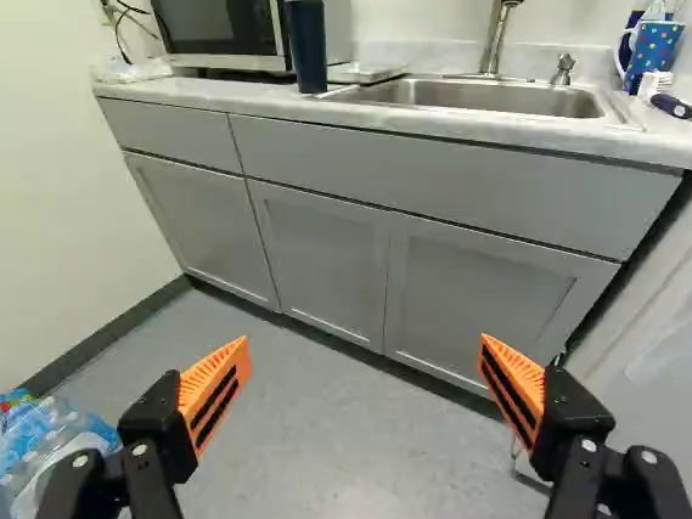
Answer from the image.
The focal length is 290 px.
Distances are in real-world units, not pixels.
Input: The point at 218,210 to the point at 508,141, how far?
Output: 79.5 cm
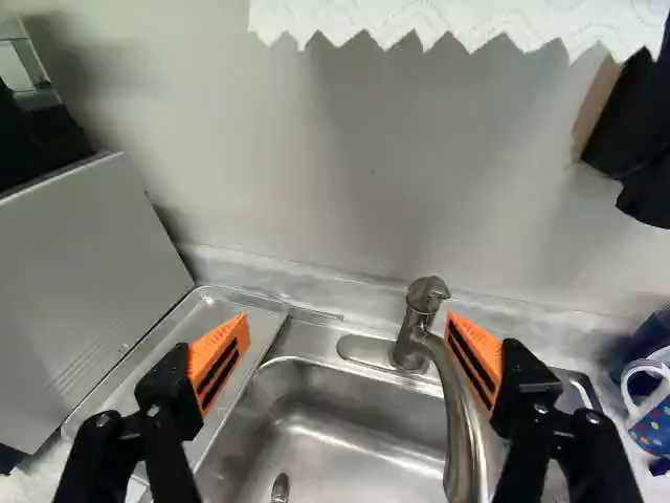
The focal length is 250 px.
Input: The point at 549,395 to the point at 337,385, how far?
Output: 40.7 cm
